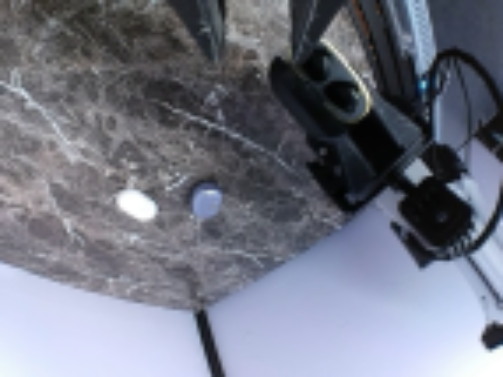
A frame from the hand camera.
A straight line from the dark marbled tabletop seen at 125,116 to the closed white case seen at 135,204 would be 128 millimeters long.
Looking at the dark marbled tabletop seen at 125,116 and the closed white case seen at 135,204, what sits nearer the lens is the dark marbled tabletop.
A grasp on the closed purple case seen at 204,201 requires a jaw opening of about 46 millimeters.
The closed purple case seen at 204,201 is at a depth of 381 millimeters.
